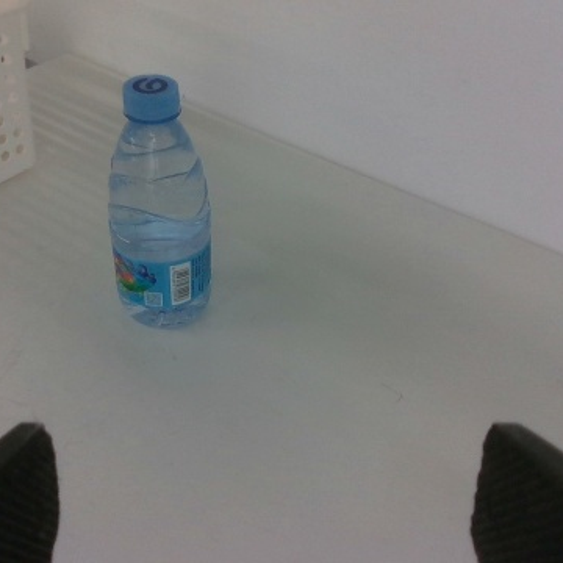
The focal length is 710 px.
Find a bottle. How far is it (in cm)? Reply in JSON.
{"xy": [158, 197], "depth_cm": 41.1}
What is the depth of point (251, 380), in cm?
45.6
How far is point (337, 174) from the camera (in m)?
0.654
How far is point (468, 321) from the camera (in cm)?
50.2
